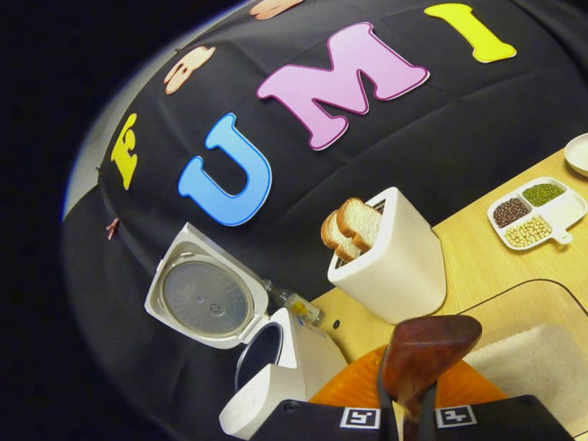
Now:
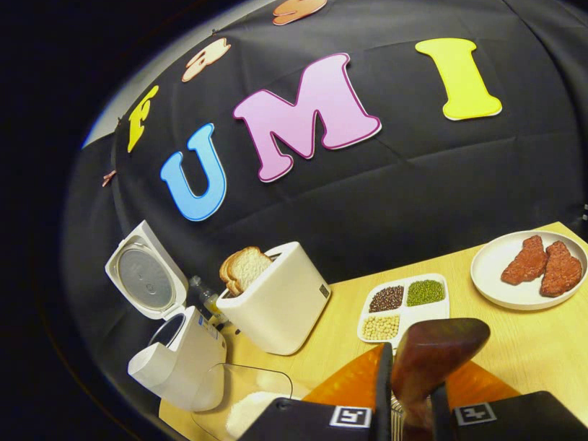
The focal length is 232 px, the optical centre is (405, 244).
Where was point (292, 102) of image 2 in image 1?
[327, 67]
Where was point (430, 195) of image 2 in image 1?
[490, 127]
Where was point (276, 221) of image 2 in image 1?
[343, 187]
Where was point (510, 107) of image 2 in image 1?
[520, 50]
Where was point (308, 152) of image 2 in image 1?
[362, 108]
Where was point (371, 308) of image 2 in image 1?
[501, 224]
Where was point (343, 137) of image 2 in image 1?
[396, 87]
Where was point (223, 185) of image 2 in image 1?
[266, 169]
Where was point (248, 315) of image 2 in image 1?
[390, 266]
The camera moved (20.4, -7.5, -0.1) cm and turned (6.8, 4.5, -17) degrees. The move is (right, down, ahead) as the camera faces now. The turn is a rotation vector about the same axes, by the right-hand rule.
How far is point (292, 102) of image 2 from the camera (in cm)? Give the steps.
Match in image 1: (327, 67)
Lens distortion: too large to triangulate
Estimated depth ~ 42.8 cm
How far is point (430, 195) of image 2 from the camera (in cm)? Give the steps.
Match in image 1: (490, 127)
Lens distortion: too large to triangulate
Estimated depth ~ 55.8 cm
